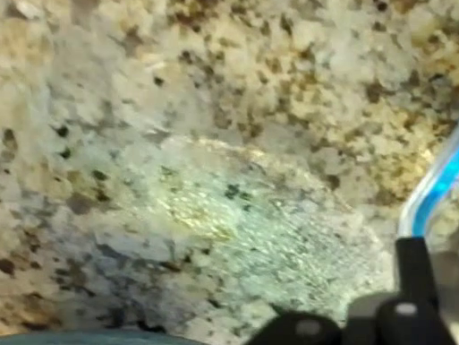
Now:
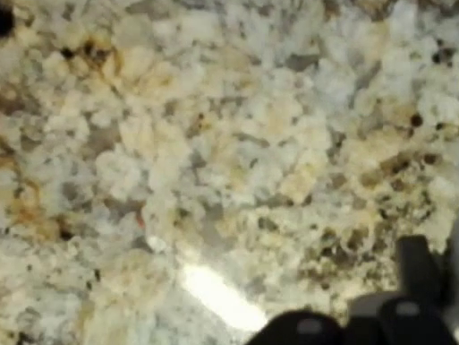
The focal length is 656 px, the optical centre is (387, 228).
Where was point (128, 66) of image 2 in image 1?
out of view
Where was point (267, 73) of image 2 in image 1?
out of view
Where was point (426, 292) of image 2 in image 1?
on the gripper
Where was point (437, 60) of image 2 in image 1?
out of view
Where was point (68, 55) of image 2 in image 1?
out of view
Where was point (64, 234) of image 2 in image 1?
out of view
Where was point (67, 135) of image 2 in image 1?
out of view
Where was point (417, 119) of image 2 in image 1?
out of view
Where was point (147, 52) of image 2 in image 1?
out of view
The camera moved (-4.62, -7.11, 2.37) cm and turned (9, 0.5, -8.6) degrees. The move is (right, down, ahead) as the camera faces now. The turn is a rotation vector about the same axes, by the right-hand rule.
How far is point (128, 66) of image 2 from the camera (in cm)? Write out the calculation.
Same point in image 1: out of view, so can't triangulate
Depth: about 22.3 cm
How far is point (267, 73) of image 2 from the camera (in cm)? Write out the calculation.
Same point in image 1: out of view, so can't triangulate
Depth: about 22.3 cm
